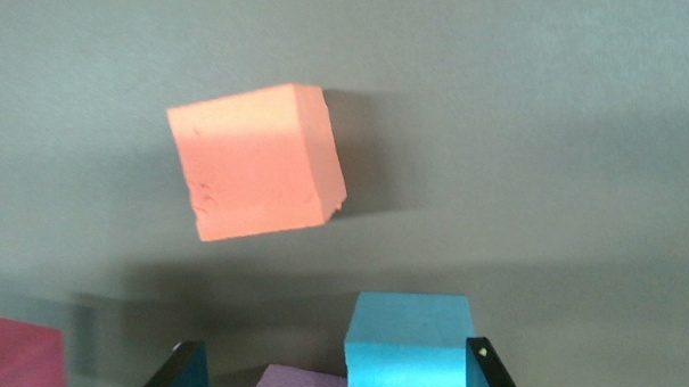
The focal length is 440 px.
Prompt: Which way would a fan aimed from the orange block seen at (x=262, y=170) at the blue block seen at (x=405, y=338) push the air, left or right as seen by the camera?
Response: right

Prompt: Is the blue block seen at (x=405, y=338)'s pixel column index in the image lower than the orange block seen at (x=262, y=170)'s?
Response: no

